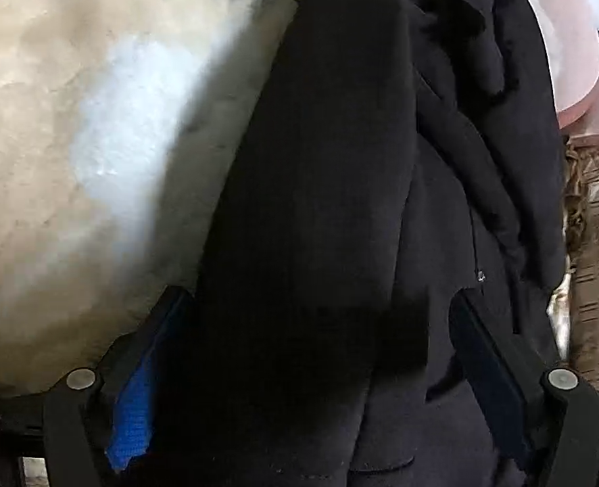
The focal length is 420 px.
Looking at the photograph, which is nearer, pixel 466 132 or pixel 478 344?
pixel 478 344

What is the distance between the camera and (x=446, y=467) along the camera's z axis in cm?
16.3

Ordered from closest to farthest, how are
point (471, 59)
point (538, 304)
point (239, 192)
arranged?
1. point (239, 192)
2. point (471, 59)
3. point (538, 304)

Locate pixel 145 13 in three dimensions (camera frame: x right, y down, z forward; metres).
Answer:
(-0.044, -0.062, 0.097)

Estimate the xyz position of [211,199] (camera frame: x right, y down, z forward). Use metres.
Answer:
(-0.027, -0.013, 0.124)

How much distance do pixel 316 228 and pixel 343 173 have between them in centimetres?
1.7

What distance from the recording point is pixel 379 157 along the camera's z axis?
11.1cm

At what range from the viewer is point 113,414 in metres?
0.07

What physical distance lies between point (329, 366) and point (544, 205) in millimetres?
243

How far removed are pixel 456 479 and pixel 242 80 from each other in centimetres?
19.7

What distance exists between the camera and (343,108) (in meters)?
0.11

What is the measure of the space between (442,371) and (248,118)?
0.439ft

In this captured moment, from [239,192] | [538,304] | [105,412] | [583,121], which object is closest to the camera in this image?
[105,412]

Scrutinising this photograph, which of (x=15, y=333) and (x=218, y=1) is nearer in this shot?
(x=15, y=333)

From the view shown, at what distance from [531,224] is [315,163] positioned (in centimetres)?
24.4

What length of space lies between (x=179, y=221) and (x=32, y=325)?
5.0cm

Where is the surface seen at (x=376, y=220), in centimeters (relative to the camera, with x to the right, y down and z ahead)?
(2.0, -0.6, 10.8)

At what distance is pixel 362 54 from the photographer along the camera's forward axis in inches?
4.76

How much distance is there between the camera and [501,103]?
0.639 ft

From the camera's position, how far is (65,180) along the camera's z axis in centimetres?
8.7

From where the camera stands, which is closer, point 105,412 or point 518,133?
point 105,412

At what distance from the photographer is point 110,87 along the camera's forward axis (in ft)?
0.30

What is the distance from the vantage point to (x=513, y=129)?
0.21 meters
